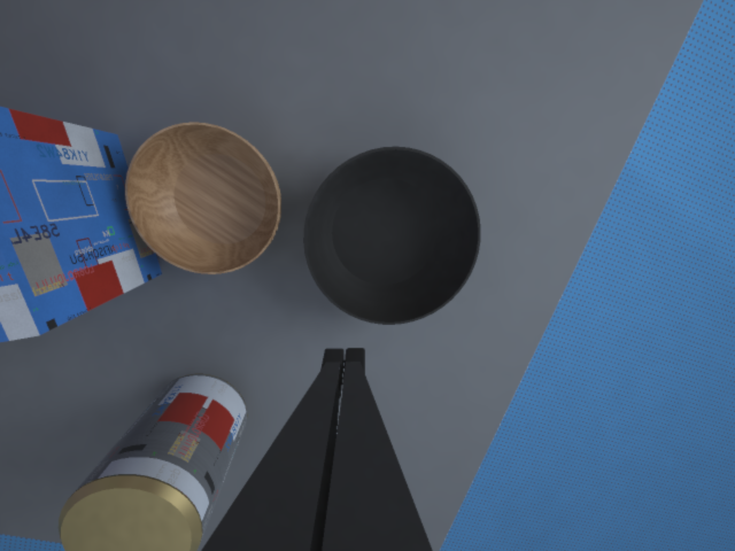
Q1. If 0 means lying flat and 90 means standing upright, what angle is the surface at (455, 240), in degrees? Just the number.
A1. 60

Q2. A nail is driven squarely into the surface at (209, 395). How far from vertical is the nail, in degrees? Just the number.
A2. 90

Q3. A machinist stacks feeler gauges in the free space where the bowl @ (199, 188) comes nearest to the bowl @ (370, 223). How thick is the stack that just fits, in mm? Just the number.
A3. 18

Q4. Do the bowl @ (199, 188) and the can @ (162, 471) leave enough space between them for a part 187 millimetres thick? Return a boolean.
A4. False

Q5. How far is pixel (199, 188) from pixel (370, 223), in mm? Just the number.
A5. 123

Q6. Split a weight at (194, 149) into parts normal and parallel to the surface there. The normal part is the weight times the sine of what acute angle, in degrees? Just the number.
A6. 44

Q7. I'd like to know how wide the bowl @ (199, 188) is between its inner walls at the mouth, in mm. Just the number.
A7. 90

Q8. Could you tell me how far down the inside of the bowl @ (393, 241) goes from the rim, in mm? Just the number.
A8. 39

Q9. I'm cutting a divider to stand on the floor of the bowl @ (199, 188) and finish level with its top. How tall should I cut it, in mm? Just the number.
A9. 31

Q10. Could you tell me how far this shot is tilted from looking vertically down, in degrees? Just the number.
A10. 15

